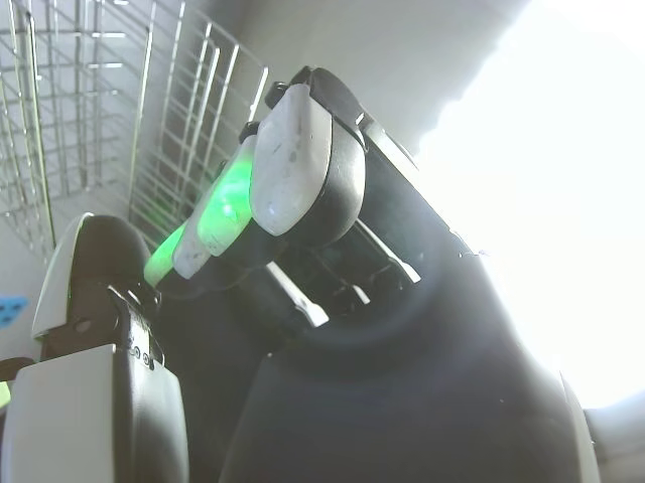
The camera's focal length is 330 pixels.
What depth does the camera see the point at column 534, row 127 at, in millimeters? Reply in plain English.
Along the camera's viewing axis, the point at column 534, row 127 is 357 mm out.
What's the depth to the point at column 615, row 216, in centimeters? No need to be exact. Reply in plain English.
The z-distance from the camera to the point at column 615, row 216 is 37 cm.
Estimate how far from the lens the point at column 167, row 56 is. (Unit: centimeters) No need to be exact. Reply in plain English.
Relative to the camera, the point at column 167, row 56 sits at a depth of 33 cm.
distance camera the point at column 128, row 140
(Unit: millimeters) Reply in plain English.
The point at column 128, row 140 sits 353 mm from the camera.
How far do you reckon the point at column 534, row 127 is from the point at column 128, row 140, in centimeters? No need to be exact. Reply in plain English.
The actual distance between the point at column 534, row 127 and the point at column 128, row 140 is close to 44 cm.
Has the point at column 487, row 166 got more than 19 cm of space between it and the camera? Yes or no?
Yes
